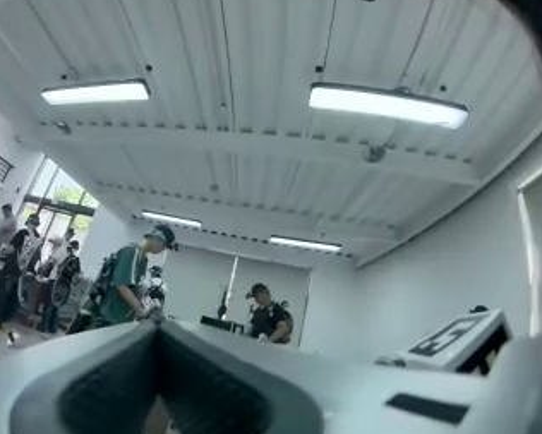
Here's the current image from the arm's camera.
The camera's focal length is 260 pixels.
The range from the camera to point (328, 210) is 4.14 m.
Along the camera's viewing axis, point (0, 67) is 1.43 m out.
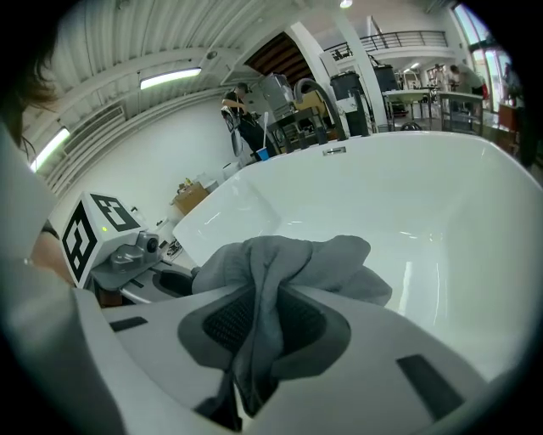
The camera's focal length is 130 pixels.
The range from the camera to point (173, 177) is 2.43 m.
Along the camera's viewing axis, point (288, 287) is 0.09 m out.
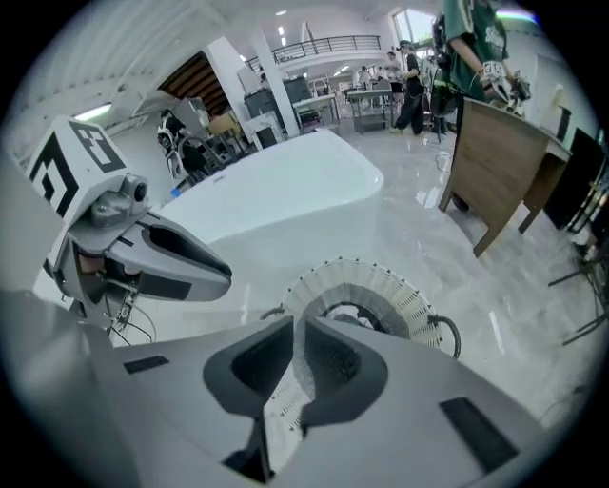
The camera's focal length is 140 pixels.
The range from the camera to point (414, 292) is 0.27 m.
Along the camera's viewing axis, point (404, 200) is 0.93 m out.
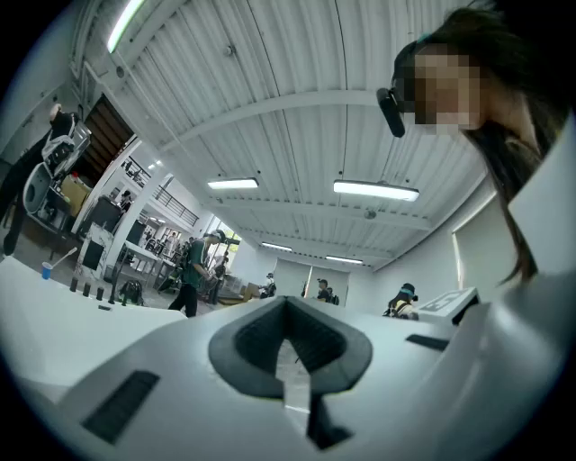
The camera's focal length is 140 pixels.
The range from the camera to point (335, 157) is 1.62 m.
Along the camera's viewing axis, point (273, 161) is 1.98 m out.
